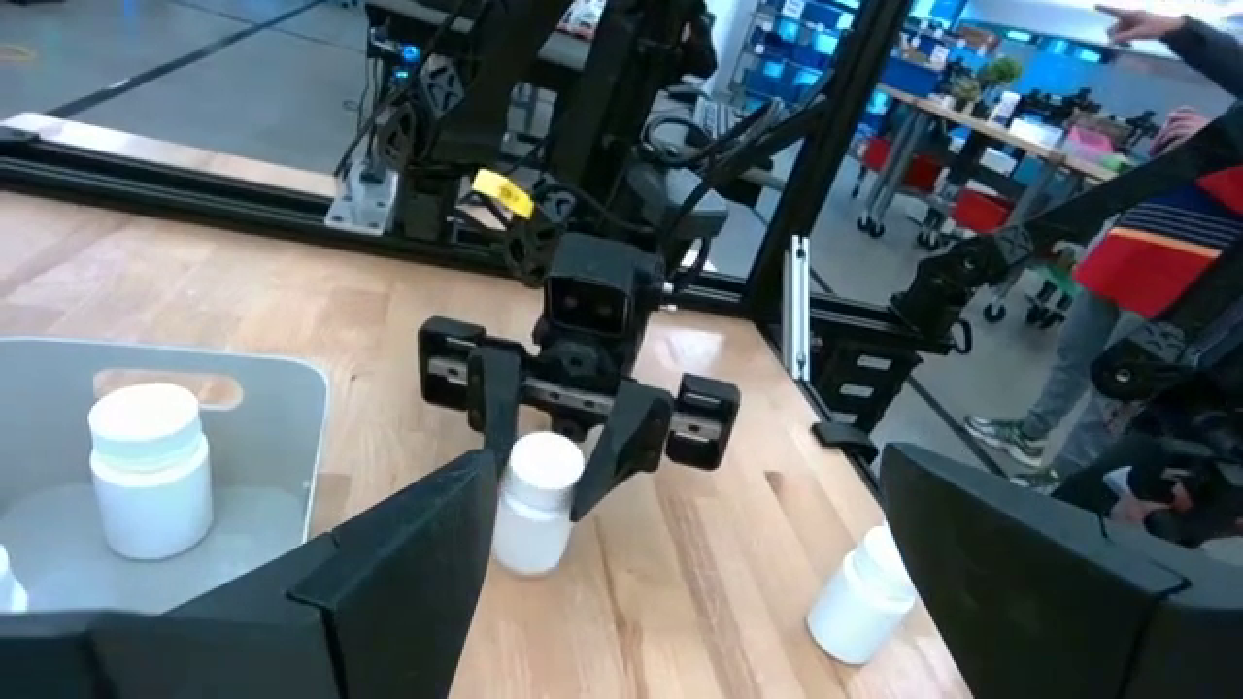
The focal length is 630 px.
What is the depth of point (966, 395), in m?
2.902
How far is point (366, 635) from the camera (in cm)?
6.4
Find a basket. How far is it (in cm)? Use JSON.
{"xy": [265, 430], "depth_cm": 30.6}
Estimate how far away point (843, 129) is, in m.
0.594
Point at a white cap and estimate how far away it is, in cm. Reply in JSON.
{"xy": [546, 468], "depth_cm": 29.9}
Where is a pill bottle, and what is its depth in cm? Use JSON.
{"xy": [148, 455], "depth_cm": 24.4}
